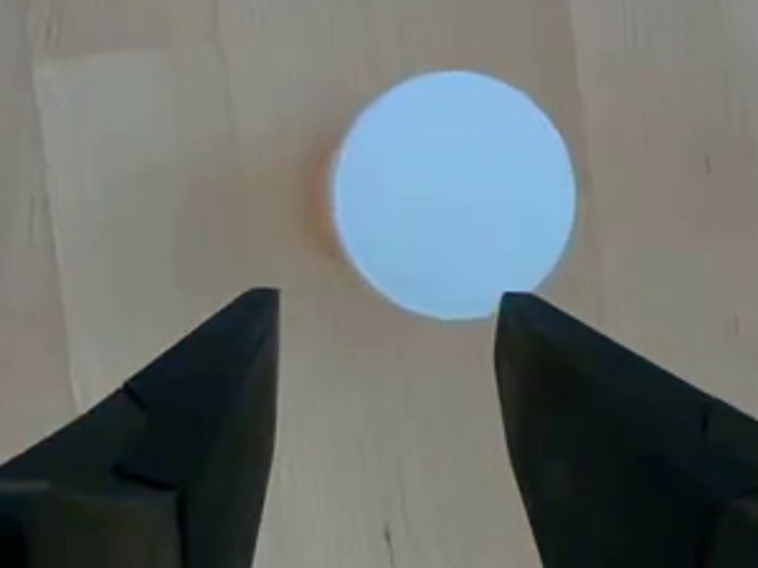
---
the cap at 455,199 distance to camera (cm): 14.5
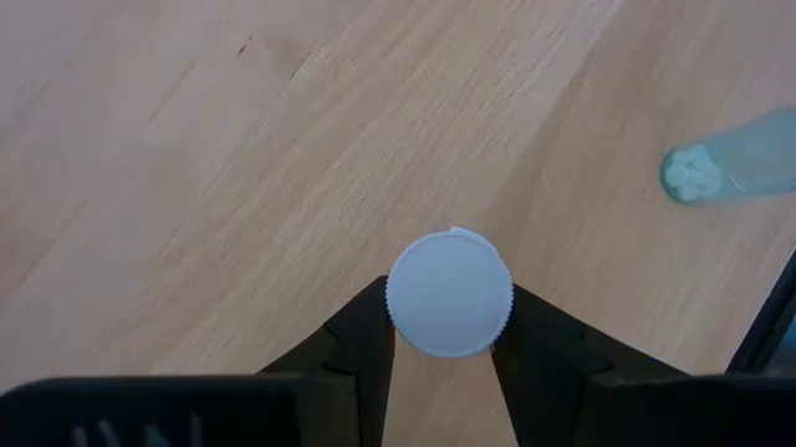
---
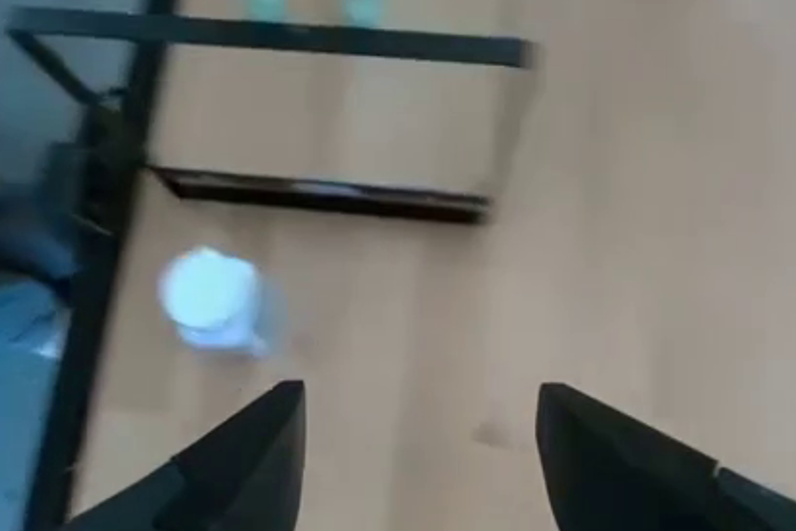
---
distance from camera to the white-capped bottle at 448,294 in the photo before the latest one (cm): 8.8
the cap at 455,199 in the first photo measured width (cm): 4.4
